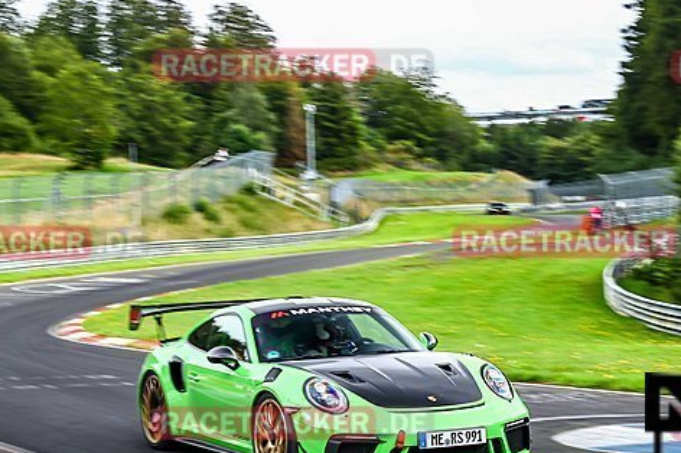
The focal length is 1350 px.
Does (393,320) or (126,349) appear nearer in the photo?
(393,320)

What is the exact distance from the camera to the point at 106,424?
12.4 m

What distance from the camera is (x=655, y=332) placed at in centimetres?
3040

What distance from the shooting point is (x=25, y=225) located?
163ft

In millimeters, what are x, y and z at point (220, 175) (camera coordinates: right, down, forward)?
(-6010, -2553, 67546)

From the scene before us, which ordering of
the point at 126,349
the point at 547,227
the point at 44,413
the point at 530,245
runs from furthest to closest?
1. the point at 547,227
2. the point at 530,245
3. the point at 126,349
4. the point at 44,413

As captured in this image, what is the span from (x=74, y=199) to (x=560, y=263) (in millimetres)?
19410

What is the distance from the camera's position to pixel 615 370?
60.5 feet

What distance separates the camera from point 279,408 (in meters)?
9.35

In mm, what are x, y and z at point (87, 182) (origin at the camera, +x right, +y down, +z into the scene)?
(-10033, -1746, 53490)

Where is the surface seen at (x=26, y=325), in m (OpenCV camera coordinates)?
(-6.11, 1.92, 26.15)

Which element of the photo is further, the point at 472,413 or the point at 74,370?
the point at 74,370

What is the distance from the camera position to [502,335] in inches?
1144

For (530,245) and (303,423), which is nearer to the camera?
(303,423)

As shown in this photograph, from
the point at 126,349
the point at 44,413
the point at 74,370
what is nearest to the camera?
the point at 44,413

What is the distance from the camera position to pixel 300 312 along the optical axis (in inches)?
413

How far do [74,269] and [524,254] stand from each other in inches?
655

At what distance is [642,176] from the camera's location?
73605 millimetres

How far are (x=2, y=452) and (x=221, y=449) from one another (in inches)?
80.2

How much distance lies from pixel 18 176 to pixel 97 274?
3313cm

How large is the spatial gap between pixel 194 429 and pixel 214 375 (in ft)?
1.81

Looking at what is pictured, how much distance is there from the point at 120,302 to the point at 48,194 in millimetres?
27679

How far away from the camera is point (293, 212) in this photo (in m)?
73.0
